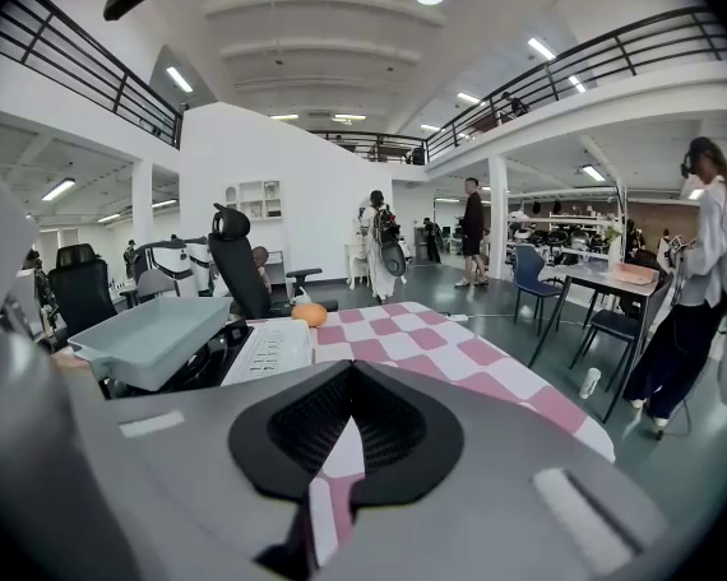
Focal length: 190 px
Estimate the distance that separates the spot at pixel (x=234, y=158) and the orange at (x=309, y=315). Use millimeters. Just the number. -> 3668
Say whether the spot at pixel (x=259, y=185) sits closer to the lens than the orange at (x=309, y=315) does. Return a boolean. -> False
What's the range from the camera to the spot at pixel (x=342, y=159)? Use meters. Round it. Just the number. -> 2.97
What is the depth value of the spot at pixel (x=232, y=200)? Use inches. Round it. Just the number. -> 103
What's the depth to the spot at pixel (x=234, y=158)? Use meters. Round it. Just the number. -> 2.45
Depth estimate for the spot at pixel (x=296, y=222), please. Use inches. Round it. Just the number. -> 120
